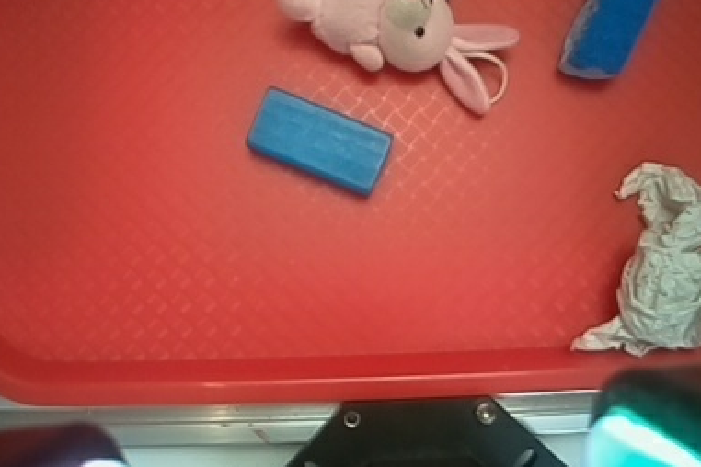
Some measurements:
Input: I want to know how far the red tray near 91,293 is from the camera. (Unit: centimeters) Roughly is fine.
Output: approx. 29 cm
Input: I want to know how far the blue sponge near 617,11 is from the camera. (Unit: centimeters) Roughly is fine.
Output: approx. 29 cm
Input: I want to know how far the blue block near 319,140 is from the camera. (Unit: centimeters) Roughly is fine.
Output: approx. 29 cm
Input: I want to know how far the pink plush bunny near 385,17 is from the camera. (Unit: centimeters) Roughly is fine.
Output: approx. 27 cm
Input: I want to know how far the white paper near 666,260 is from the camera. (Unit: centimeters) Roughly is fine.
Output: approx. 28 cm
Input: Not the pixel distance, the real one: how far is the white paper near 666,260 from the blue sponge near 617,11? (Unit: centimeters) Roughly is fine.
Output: approx. 12 cm
